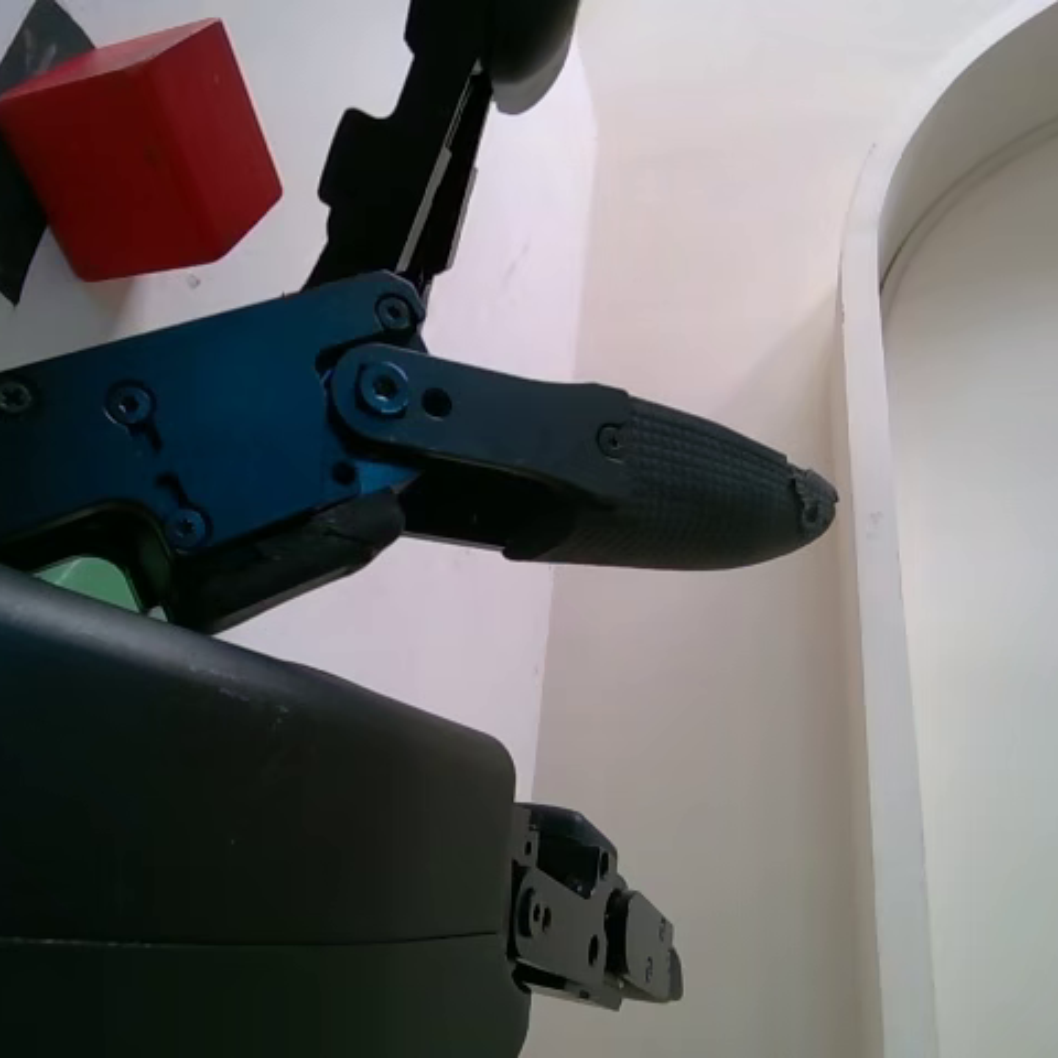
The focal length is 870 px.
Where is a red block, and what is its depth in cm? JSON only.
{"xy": [139, 144], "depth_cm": 20.9}
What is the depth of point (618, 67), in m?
0.967
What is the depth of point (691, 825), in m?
0.610
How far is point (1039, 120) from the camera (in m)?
0.729
